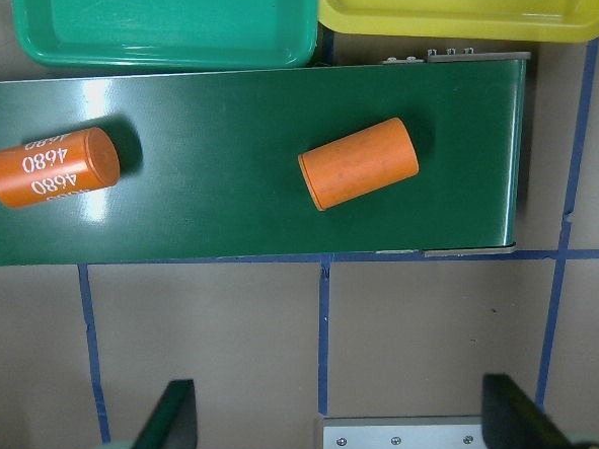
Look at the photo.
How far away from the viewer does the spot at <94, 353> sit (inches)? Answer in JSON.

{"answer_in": 19.7}

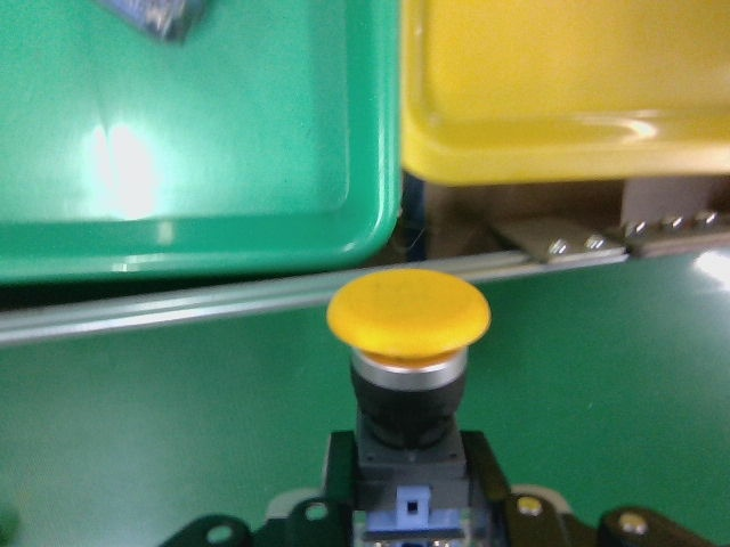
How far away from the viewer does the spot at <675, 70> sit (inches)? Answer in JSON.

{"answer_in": 9.6}

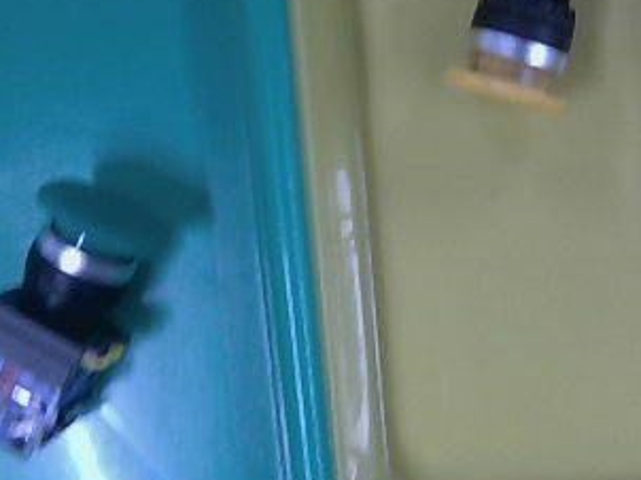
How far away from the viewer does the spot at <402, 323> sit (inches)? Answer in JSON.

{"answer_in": 12.3}

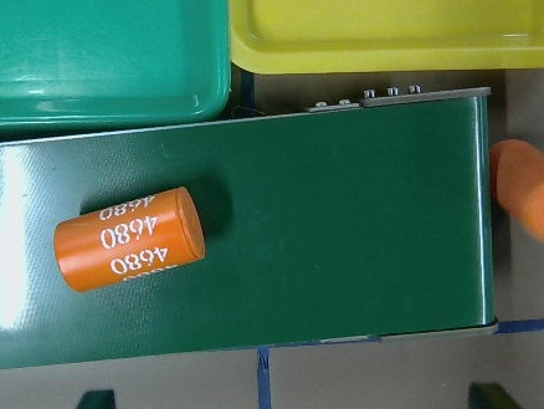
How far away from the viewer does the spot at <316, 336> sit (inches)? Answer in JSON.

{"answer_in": 15.1}

